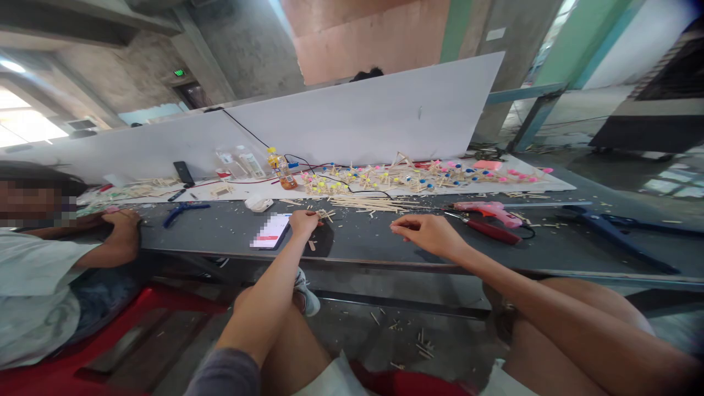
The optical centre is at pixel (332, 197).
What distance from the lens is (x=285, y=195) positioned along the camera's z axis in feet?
2.341

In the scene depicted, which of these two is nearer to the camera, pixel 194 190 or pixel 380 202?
pixel 380 202

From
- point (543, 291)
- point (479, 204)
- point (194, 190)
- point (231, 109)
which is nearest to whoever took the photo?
point (543, 291)

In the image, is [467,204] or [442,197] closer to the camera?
[467,204]

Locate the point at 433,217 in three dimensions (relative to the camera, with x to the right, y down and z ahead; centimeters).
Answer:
(17.0, 4.4, 29.5)

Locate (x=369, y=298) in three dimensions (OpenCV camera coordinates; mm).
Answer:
(146, 527, 692)

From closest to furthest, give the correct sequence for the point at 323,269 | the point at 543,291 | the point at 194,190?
1. the point at 543,291
2. the point at 194,190
3. the point at 323,269

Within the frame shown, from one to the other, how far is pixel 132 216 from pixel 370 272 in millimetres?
1245

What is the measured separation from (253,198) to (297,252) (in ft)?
1.276

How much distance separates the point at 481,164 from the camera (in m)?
0.634

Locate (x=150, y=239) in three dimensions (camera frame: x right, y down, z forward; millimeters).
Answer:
(-637, 195, 615)

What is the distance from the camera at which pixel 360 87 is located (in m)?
0.599

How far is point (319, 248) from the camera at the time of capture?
1.423 ft

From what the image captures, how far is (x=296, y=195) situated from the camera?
0.702 m

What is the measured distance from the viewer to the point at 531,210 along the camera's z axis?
0.435 m

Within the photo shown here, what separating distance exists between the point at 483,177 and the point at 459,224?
0.943ft

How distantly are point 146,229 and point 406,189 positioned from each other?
1.022 m

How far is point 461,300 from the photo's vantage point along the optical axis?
0.865 m

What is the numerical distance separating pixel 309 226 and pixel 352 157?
1.853 ft

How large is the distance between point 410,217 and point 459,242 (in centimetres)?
8.7

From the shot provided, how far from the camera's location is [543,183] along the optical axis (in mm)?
490

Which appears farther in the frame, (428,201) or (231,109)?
(231,109)

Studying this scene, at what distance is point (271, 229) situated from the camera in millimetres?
522
